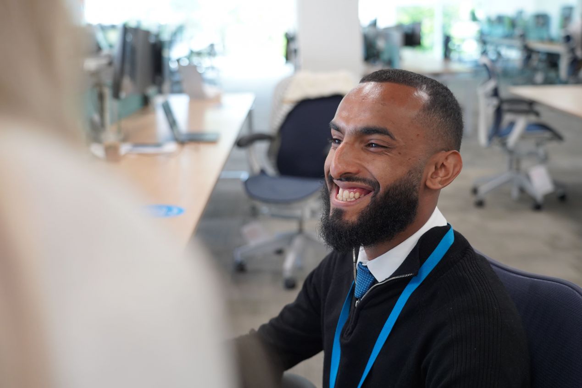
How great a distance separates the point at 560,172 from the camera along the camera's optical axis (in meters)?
5.04

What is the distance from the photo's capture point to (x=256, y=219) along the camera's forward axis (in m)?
4.05

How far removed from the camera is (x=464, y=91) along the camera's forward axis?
964cm

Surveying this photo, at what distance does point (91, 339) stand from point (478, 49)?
13877 mm

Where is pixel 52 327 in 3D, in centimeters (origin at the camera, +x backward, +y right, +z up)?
(-29, -12, -7)

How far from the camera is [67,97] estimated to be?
0.96 feet

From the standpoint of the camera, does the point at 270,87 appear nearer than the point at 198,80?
No

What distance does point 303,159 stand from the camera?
135 inches

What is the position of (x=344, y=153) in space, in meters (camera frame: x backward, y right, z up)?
(-1.04, 0.10, 0.07)

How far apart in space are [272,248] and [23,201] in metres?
3.06

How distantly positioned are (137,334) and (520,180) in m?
4.40

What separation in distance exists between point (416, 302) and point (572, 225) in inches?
131

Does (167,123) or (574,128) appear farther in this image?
(574,128)

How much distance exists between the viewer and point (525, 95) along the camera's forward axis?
4566mm

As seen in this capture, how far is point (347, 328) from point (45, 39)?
0.88 m

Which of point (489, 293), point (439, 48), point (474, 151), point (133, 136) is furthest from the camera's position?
point (439, 48)

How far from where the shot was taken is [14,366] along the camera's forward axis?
27 centimetres

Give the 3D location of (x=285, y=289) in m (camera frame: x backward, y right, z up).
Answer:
(-3.08, -0.03, -0.50)

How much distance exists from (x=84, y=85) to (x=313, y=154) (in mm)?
3105

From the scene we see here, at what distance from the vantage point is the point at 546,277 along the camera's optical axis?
111 cm

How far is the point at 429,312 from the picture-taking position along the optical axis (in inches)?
37.4

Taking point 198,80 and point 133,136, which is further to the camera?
point 198,80

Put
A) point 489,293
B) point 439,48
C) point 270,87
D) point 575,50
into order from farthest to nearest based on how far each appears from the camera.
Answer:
1. point 439,48
2. point 270,87
3. point 575,50
4. point 489,293
